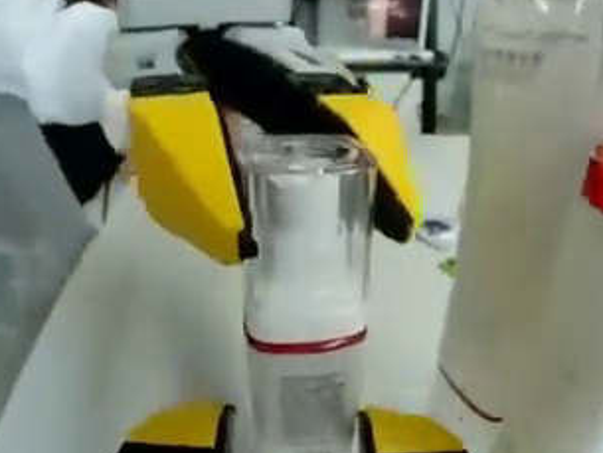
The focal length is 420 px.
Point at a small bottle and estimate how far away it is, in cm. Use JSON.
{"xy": [309, 184], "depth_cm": 7.5}
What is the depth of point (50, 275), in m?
0.27
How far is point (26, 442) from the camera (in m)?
0.14
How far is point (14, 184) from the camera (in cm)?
27.2
